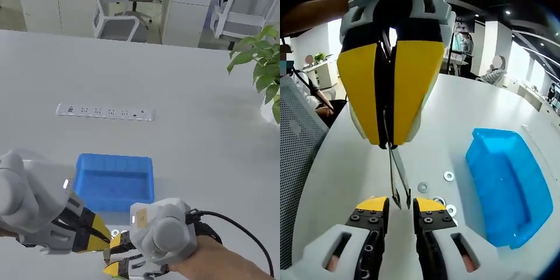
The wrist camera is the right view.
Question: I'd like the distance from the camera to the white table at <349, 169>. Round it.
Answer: That's 6 in.

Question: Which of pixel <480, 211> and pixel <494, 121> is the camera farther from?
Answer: It would be pixel <494, 121>.

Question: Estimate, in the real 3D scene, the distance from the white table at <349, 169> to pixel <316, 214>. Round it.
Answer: Roughly 3 in.

